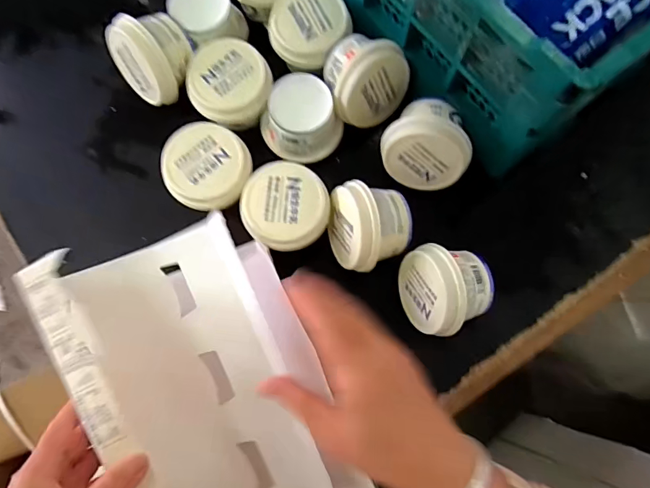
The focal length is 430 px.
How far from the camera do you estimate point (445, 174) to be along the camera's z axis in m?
0.445

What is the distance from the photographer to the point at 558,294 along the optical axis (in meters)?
0.452

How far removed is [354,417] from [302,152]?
11.80 inches

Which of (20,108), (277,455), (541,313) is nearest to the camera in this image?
(277,455)

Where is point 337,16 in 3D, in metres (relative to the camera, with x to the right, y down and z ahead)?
(0.012, -0.232, 0.461)

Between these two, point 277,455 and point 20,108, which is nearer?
point 277,455

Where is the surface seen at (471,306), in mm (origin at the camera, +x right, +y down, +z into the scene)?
(134, 58, 393)

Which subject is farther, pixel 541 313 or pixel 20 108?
pixel 20 108

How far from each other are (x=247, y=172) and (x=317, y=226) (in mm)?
89

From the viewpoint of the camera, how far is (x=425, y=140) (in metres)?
0.422

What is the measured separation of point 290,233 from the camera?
416 mm

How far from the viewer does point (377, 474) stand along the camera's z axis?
247 mm

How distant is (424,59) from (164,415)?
428 millimetres

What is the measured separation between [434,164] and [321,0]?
0.691 ft

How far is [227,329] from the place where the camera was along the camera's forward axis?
1.302 ft

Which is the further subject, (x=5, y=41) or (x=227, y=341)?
(x=5, y=41)

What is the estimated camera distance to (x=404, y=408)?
9.90 inches

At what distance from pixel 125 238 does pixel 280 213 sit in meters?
0.180

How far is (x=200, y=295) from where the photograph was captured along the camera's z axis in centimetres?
39.9

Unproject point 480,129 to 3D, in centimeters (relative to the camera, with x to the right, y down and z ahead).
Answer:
(16.0, -11.7, 45.7)

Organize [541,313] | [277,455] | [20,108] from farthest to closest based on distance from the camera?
1. [20,108]
2. [541,313]
3. [277,455]

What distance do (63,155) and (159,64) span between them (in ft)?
0.532

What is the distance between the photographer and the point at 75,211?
47.5 centimetres
